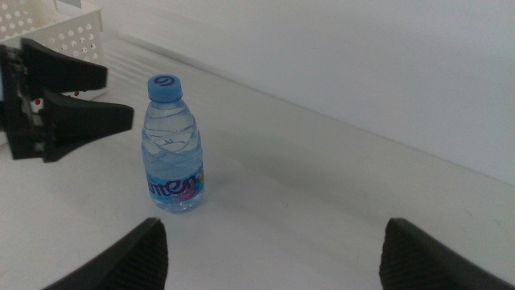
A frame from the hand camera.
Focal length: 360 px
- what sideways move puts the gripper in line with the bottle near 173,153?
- Left 9.6 centimetres
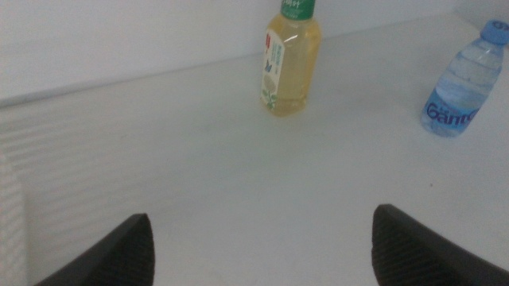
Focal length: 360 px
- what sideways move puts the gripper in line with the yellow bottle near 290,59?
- Right 4.3 centimetres
